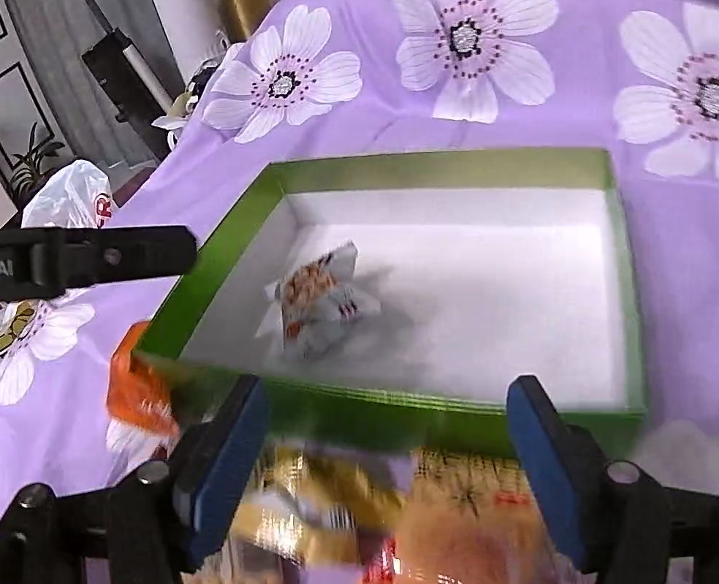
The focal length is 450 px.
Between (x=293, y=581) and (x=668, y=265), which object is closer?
(x=293, y=581)

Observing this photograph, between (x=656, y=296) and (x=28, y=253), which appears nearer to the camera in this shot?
(x=28, y=253)

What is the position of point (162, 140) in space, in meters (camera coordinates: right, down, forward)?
(-0.676, -0.501, 1.358)

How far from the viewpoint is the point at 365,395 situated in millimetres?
186

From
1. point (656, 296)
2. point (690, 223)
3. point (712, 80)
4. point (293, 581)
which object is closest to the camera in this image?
point (293, 581)

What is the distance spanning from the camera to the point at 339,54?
0.577 m

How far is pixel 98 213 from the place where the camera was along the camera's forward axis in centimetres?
77.5

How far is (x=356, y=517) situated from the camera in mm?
195

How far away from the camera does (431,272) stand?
328 millimetres

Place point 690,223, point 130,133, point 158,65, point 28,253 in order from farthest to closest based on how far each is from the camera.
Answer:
point 130,133, point 158,65, point 690,223, point 28,253

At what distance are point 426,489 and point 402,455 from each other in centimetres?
4.1

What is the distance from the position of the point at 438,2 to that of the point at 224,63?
38.5 centimetres

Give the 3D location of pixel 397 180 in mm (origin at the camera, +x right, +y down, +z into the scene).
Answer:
(29, -86, 342)

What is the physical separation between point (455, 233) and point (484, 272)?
0.050 metres

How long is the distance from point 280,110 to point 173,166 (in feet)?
0.574

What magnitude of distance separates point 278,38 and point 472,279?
21.20 inches

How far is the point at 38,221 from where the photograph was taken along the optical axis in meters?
0.707

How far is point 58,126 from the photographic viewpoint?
1970 millimetres

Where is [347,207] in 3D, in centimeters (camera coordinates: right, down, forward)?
(-1.1, -7.1, 37.8)

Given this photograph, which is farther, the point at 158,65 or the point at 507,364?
the point at 158,65

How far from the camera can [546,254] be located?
0.307 meters

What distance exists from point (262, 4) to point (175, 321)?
3.656ft

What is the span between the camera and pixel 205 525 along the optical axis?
7.1 cm
